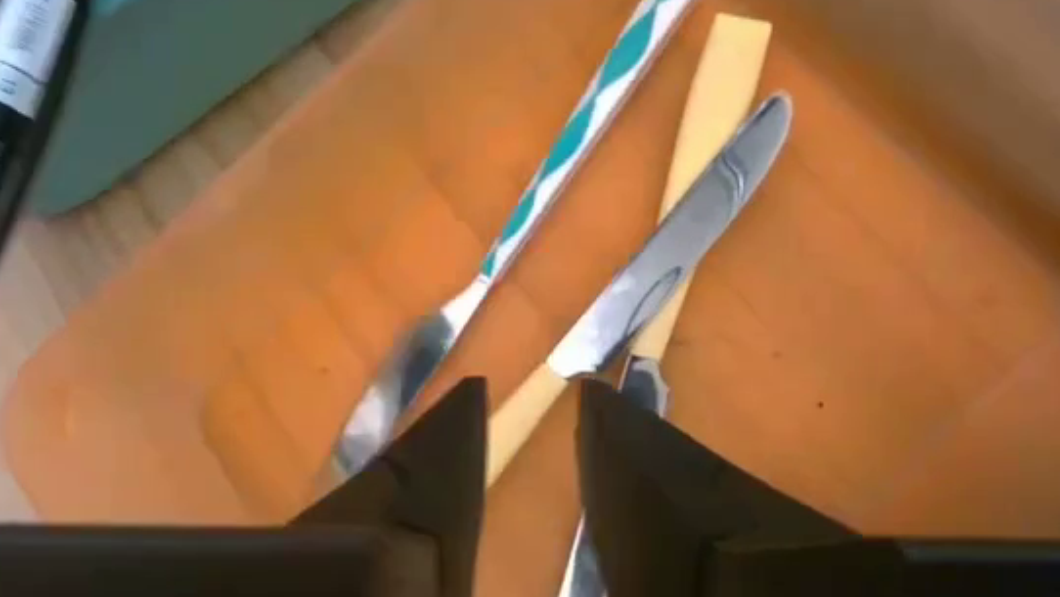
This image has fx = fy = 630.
Query: Camera directions only: what left/right, up/down and forward/back move takes the slim knife near 728,75 to the silver blade near 636,292? I need it in centimetres. Count right and up and forward as positive.
Result: (-3.0, -6.7, -0.5)
Query: Image-space vertical direction needed to move the orange tray near 888,361 onto the slim knife near 728,75: up or down?
Result: up
Query: With the orange tray near 888,361 as the goal, is the required motion of the silver blade near 636,292 to the left or to the right in the image?
Result: right
Query: Is the silver blade near 636,292 wider than a width of 3 centimetres? True or false?
Result: False
